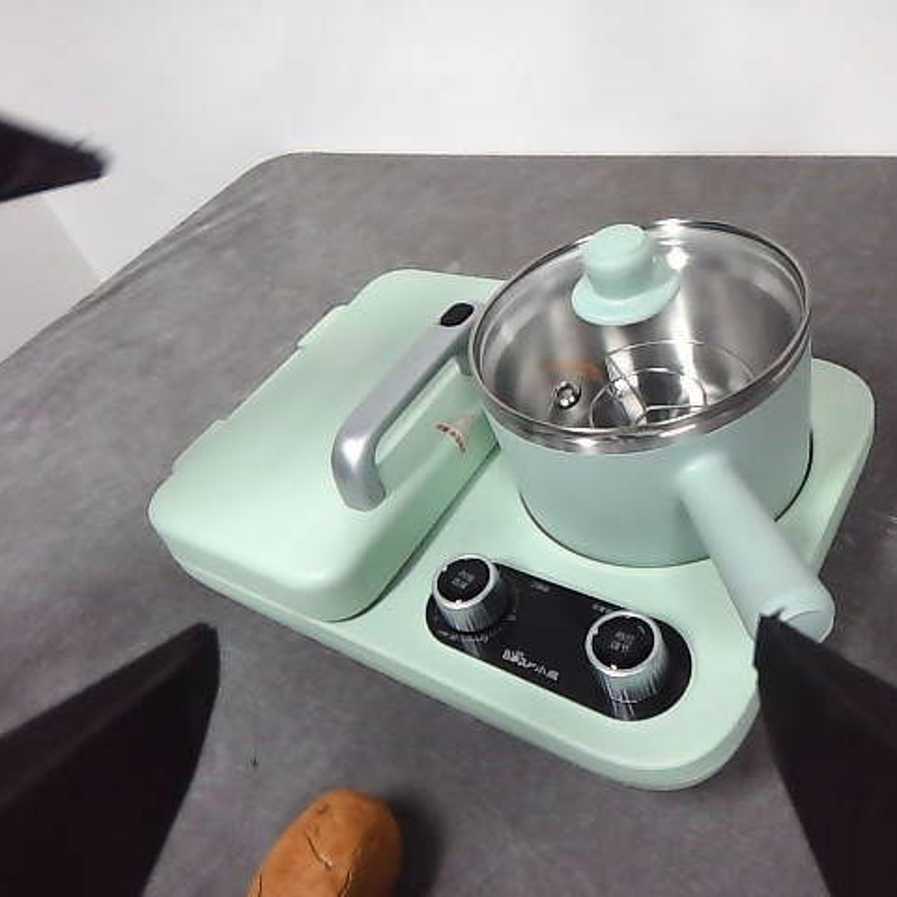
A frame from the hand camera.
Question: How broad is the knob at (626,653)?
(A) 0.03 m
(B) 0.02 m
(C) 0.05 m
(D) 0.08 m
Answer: (A) 0.03 m

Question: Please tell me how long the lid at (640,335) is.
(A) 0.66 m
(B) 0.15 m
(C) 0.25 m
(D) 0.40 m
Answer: (B) 0.15 m

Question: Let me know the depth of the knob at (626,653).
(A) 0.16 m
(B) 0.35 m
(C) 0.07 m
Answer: (B) 0.35 m

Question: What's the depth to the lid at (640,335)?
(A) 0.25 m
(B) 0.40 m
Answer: (B) 0.40 m

